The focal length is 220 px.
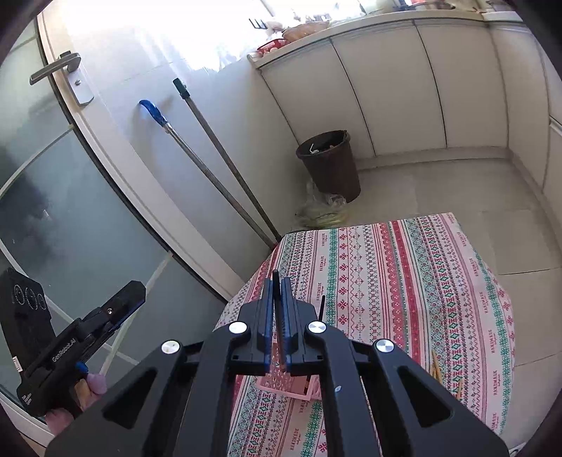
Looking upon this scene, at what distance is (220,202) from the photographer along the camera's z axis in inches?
26.89

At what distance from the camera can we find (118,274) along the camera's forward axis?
0.337 meters

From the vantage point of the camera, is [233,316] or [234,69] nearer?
[233,316]

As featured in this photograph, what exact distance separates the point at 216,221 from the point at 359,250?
436mm

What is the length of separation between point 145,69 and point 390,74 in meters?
0.943

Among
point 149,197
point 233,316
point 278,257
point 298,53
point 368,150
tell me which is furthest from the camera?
point 368,150

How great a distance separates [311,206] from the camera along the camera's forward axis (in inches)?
39.85

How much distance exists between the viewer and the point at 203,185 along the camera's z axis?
24.84 inches

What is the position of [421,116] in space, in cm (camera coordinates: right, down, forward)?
(66.7, -53.4, 73.0)

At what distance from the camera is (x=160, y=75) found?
1.568ft

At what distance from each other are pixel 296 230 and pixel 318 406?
78.6cm

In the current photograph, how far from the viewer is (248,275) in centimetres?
73.7

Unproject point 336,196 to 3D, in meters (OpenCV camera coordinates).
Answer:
(0.262, -0.159, 0.933)

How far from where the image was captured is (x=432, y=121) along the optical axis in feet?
2.355

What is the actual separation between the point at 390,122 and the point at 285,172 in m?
0.582

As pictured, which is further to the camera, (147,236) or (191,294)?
(191,294)

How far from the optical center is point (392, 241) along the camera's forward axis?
1.330 feet
